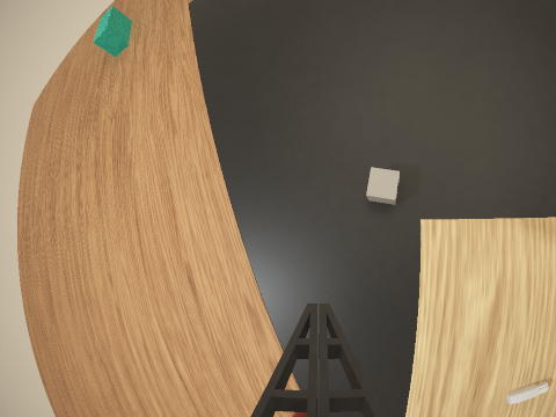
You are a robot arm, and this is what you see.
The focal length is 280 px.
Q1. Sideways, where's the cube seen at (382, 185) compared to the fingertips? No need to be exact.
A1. Right by 62 mm

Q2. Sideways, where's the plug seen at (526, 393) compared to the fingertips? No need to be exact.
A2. Right by 229 mm

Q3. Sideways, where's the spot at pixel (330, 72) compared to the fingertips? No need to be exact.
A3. Right by 17 mm

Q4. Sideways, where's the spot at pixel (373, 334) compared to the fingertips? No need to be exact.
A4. Right by 59 mm

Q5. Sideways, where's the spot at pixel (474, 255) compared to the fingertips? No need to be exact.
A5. Right by 161 mm

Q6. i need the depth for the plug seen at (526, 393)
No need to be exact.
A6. 190 mm

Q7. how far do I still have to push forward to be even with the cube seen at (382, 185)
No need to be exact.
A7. 158 mm

